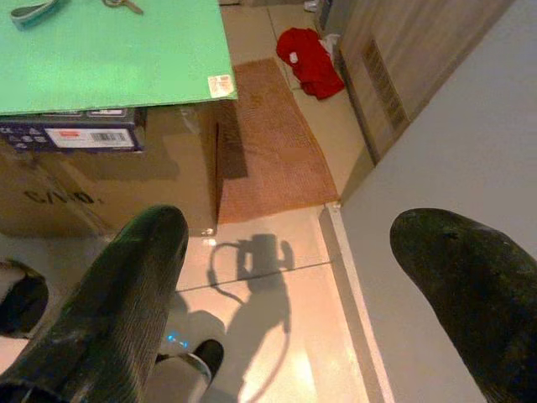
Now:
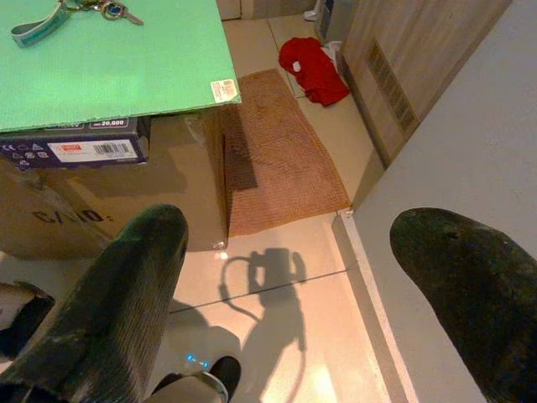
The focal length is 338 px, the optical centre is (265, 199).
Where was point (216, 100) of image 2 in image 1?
[213, 95]
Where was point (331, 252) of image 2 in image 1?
[317, 243]
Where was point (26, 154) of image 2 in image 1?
[23, 138]
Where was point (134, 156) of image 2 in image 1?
[130, 145]
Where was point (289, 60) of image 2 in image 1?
[286, 51]
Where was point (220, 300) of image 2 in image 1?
[208, 285]
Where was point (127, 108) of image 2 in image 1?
[125, 98]
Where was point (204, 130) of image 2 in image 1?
[199, 121]
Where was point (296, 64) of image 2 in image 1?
[293, 55]
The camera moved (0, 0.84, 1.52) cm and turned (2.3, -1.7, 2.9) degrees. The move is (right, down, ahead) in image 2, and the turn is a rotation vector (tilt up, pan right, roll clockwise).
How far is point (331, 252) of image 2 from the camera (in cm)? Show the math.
In image 1: (317, 243)
Lens distortion: small
Without the rotation = (317, 243) rotated by (-2.3, 1.7, -2.9) degrees = (330, 254)
Disparity in y = 254 - 252 = 2 px, too small to triangulate
Depth by eye ≈ 82.6 cm
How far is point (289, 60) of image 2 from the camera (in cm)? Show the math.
In image 1: (286, 51)
Lens distortion: small
Without the rotation = (286, 51) rotated by (-2.3, 1.7, -2.9) degrees = (289, 66)
Disparity in y = 66 - 60 = 6 px, too small to triangulate
Depth by eye ≈ 101.6 cm
